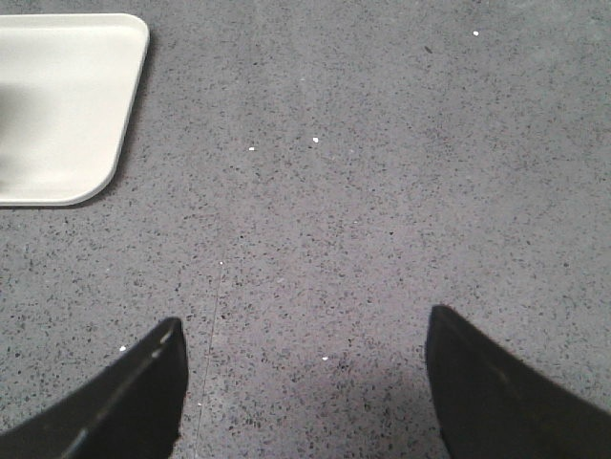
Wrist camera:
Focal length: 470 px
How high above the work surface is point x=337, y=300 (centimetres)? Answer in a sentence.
It's 0 cm up.
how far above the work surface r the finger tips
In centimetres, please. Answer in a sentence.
I'd estimate 18 cm.
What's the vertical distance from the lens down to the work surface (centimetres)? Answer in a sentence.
The camera is at 29 cm.
